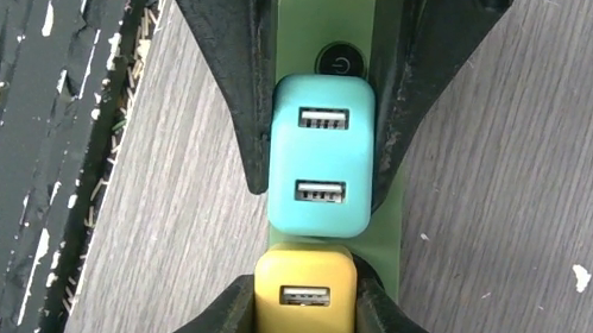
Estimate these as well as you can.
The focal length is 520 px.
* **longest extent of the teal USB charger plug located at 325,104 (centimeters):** 3.9
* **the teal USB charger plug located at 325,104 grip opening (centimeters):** 2.5
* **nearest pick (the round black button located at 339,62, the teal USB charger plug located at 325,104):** teal USB charger plug
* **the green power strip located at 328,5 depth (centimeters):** 17.3
